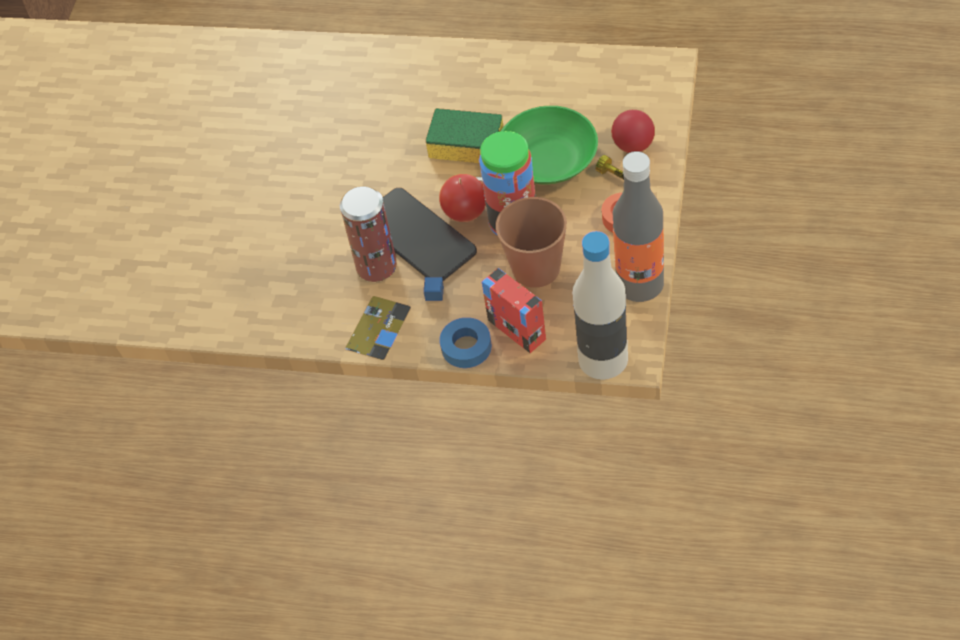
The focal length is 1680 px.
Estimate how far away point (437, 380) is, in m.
2.071
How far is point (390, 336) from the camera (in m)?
2.086
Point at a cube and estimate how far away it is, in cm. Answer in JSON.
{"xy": [433, 289], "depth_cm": 209.5}
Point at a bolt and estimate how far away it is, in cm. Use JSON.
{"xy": [607, 167], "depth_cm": 219.0}
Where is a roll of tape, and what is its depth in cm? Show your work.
Pixel: (468, 354)
Endpoints: (441, 347), (490, 337)
Size in the image = √((490 - 441)² + (347 - 337)²) = 50 px
Actual size ≈ 6.1 cm
Distance from the camera = focal length × actual size / size in the image = 1680 × 6.1 / 50 = 205.0 cm
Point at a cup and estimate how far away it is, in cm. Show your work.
Pixel: (533, 233)
Endpoints: (521, 199), (553, 280)
Size in the image = √((553 - 521)² + (280 - 199)²) = 87 px
Actual size ≈ 10.8 cm
Distance from the camera = focal length × actual size / size in the image = 1680 × 10.8 / 87 = 208.6 cm
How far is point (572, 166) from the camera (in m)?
2.212
